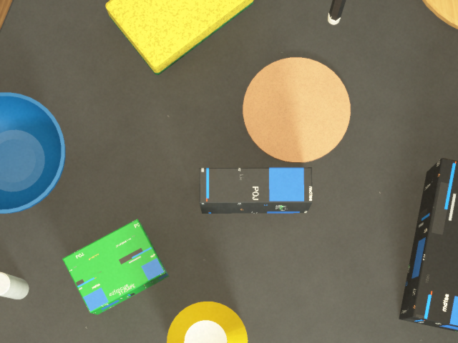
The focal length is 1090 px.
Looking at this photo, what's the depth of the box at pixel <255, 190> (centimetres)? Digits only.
85.1
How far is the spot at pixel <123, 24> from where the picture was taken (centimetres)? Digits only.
91.3
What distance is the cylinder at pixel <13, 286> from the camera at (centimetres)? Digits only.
84.6
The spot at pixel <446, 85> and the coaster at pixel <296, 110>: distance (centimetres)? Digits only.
13.1
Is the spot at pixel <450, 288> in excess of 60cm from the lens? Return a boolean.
true
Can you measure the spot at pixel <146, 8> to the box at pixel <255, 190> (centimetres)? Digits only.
18.8
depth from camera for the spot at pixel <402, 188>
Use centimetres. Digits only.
92.1
